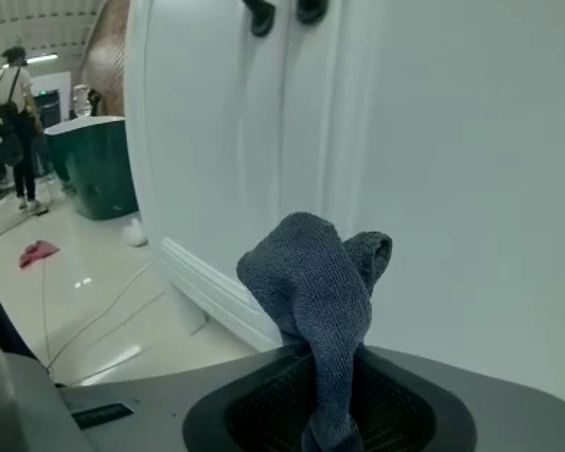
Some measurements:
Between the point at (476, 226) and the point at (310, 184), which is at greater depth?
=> the point at (310, 184)
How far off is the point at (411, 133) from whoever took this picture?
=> roughly 7.7 centimeters
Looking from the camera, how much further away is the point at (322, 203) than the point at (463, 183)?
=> roughly 5.2 centimeters
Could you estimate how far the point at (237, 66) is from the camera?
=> roughly 13.4 centimeters
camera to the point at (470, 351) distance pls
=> roughly 8.3 centimeters
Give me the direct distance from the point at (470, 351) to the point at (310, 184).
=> roughly 13.7 centimeters
